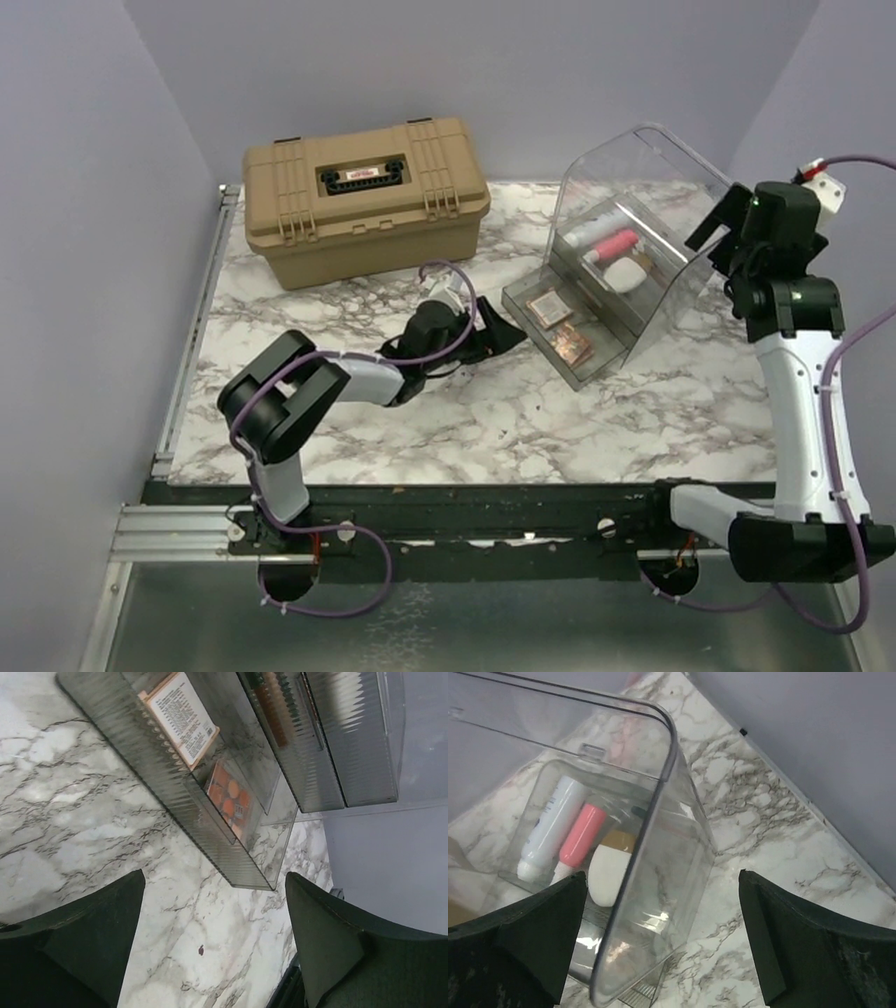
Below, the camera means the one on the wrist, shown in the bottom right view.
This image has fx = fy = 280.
| camera-to-point (732, 740) distance | 19.8 in |
| dist point (585, 992) to point (830, 836) | 18.9 in |
| depth at point (773, 705) | 16.1 in |
| point (585, 992) depth | 18.1 in |
| distance between point (515, 973) and point (773, 705) | 17.9 in |
| est. distance point (647, 683) to point (811, 929) | 24.5 in |
| point (811, 929) depth estimate | 2.8 in |
